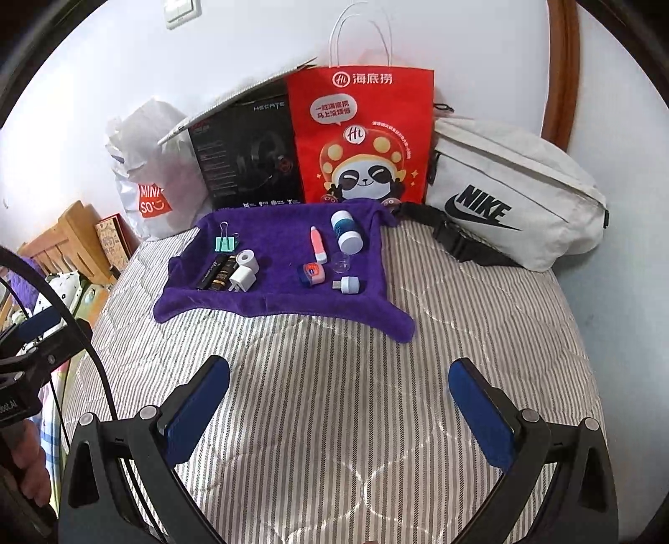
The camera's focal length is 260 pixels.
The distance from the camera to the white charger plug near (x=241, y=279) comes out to 35 cm.
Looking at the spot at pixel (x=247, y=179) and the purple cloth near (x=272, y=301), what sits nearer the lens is the purple cloth near (x=272, y=301).
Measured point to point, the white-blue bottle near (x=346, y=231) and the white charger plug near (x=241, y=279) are 17 cm apart.
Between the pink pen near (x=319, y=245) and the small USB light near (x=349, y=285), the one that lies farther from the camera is the pink pen.
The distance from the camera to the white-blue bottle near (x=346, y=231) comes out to 39 cm.
